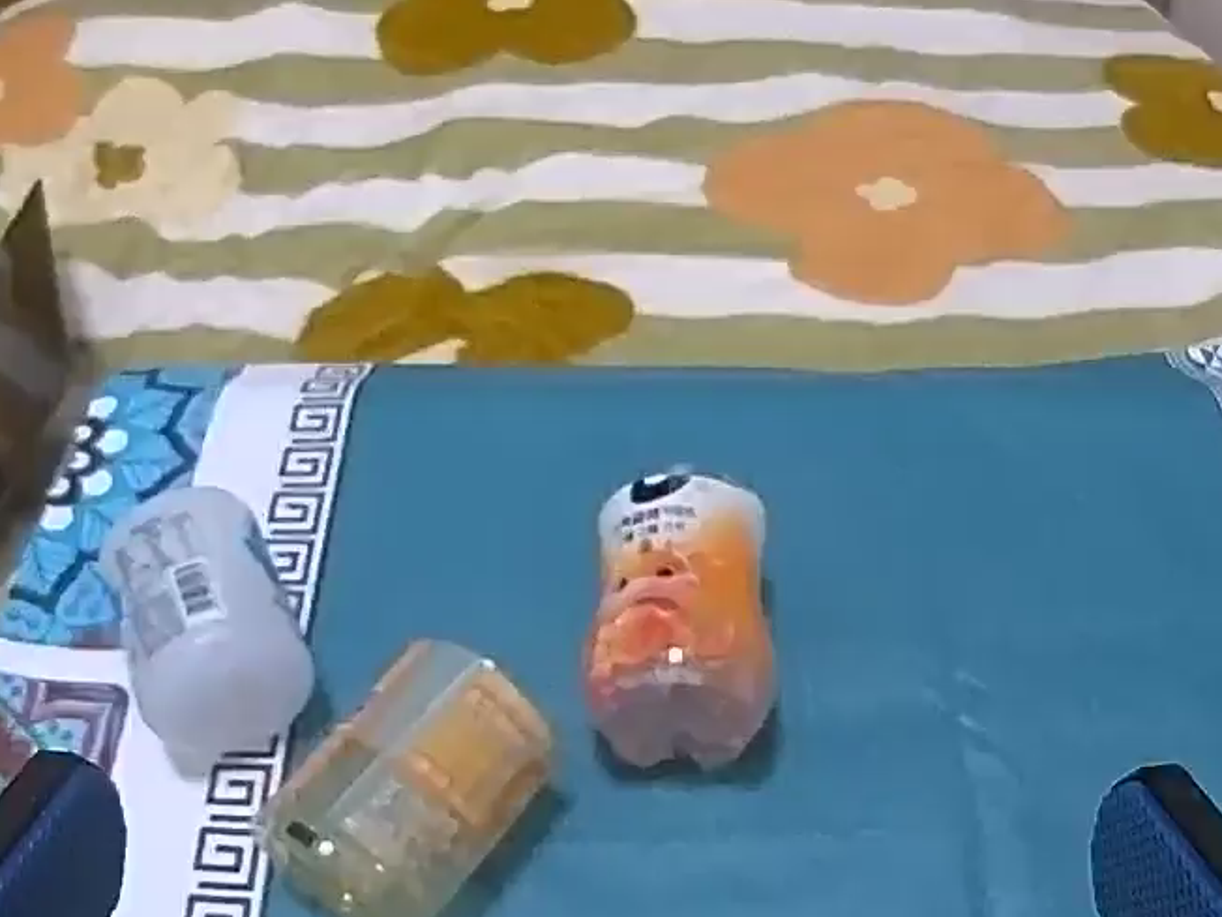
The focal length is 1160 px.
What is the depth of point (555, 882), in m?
0.342
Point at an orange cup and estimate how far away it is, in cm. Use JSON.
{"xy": [679, 631], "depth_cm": 34.0}
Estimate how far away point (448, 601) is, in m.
0.420
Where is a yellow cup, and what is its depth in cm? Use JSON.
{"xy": [413, 796], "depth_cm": 30.5}
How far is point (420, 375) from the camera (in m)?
0.507
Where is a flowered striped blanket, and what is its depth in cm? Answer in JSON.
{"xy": [546, 130], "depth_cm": 98.3}
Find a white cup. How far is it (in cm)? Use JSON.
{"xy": [210, 625], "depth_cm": 34.0}
